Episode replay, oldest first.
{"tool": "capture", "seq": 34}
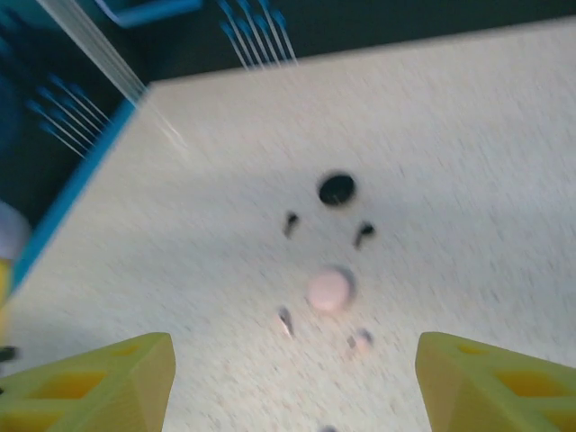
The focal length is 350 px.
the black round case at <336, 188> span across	1.9 inches
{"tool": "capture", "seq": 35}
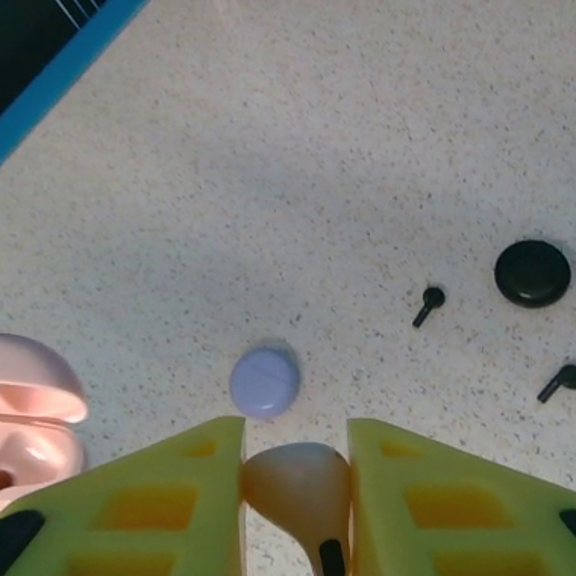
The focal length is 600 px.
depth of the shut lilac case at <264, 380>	16.3 inches
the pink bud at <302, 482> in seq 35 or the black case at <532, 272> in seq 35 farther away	the black case
